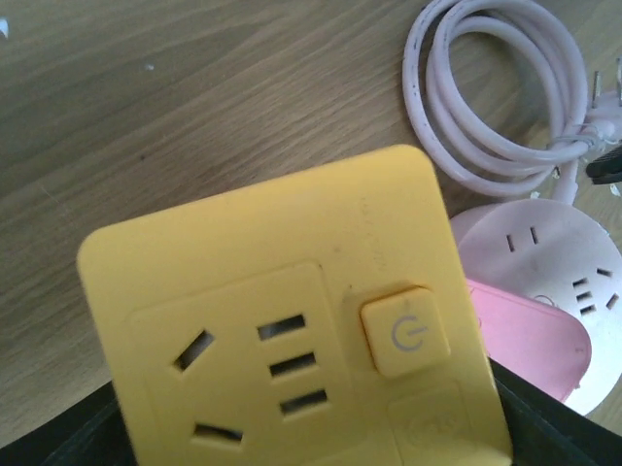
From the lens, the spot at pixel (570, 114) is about 19.4cm away.
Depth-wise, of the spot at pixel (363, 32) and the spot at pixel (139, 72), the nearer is the spot at pixel (139, 72).
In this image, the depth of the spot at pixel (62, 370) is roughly 12.4cm.
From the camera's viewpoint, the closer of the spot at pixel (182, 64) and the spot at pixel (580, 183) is the spot at pixel (182, 64).
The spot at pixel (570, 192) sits 18.3cm from the camera.
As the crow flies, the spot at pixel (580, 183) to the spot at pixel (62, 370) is 28.8cm.
